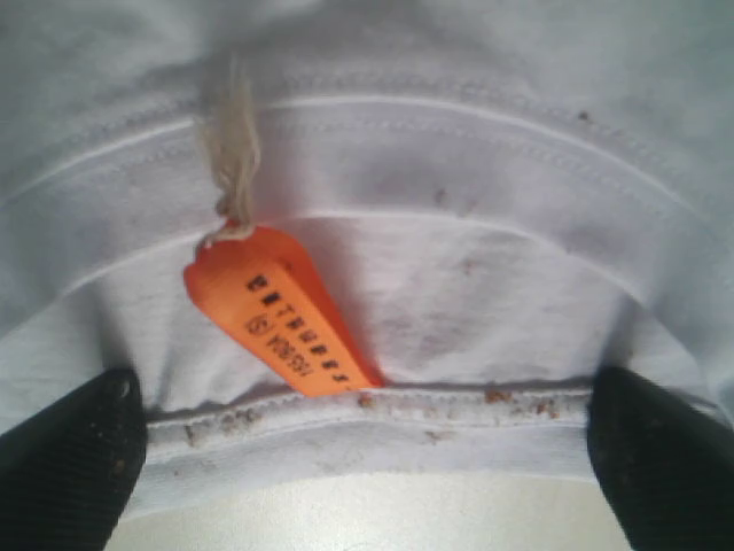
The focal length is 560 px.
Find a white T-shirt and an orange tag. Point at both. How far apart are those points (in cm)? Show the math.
White T-shirt: at (500, 177), depth ≈ 8.9 cm
Orange tag: at (258, 286), depth ≈ 8.8 cm
Difference across the image ≈ 4.2 cm
Depth difference = 8.9 − 8.8 = 0.1 cm
Total distance = √(difference across the image² + depth difference²) = √(4.2² + 0.1²) = 4.2 cm
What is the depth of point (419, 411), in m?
0.113
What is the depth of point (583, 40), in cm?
8.0
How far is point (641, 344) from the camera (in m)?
0.108
